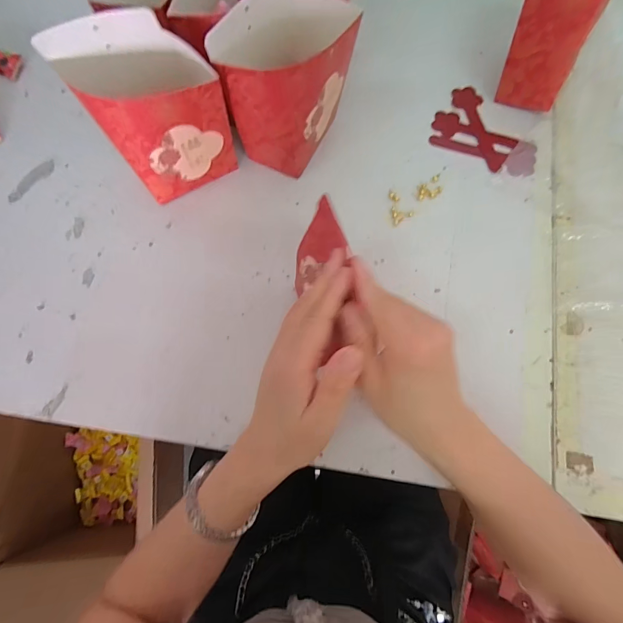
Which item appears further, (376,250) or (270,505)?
(270,505)

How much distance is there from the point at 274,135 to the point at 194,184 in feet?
0.357

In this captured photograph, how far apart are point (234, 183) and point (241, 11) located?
15.9 centimetres

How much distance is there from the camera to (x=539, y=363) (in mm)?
355

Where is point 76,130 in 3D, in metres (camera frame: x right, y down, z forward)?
(-0.289, -0.222, 0.454)

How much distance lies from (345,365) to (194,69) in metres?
0.314

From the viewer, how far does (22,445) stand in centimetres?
79.3

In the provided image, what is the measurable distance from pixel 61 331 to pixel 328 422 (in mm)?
322

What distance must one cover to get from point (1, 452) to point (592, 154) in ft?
3.716

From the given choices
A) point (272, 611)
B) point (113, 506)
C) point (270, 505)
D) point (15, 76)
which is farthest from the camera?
point (113, 506)

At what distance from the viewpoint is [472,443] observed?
231mm

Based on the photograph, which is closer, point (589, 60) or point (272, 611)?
point (272, 611)

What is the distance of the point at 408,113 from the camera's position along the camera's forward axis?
451 millimetres

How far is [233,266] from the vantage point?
39.8 cm

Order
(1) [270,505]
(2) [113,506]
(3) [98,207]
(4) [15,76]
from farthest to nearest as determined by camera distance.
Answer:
(2) [113,506] → (1) [270,505] → (4) [15,76] → (3) [98,207]

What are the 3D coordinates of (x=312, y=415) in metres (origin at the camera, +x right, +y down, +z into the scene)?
(0.001, 0.065, 0.216)

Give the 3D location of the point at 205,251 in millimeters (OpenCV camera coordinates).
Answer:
(-119, -67, 404)

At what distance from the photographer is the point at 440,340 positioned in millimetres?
228

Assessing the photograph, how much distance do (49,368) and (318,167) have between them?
14.47 inches

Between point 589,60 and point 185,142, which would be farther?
point 589,60

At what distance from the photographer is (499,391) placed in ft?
1.152

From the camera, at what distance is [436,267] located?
38.9 centimetres

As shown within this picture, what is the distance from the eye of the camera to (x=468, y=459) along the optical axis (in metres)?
0.231
